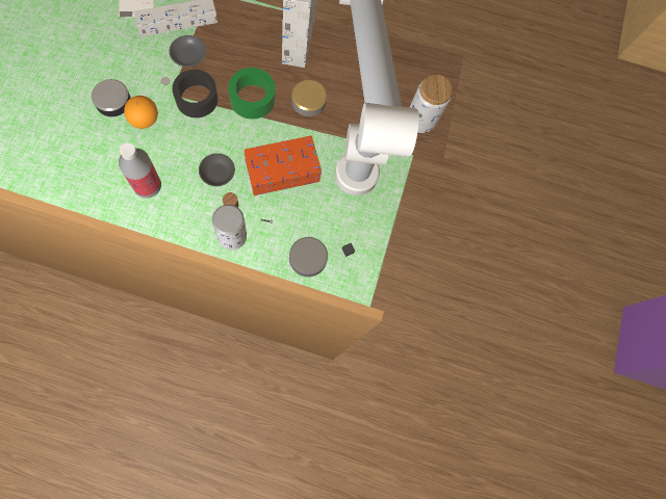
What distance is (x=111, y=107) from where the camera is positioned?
124.8cm

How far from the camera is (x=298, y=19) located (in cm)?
120.2

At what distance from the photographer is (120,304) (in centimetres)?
188.8

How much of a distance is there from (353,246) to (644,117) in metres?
1.72

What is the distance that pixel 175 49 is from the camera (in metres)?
1.33

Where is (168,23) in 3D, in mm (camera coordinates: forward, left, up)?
(1330, 406, 557)

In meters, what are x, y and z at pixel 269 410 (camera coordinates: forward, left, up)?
(1.843, 0.217, -0.543)

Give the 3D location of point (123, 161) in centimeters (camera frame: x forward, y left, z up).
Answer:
(109.4, 42.7, 17.9)

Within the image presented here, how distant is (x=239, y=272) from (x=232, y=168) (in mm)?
312

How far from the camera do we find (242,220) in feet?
3.66

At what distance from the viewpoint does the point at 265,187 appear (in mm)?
1232

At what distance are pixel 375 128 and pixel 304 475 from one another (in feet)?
4.38

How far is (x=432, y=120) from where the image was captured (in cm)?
128.6

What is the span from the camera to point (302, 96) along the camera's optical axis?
1306 mm

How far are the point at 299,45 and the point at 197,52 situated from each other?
264 millimetres

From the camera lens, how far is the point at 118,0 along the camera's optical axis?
1370mm

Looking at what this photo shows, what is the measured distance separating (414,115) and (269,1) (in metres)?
1.71
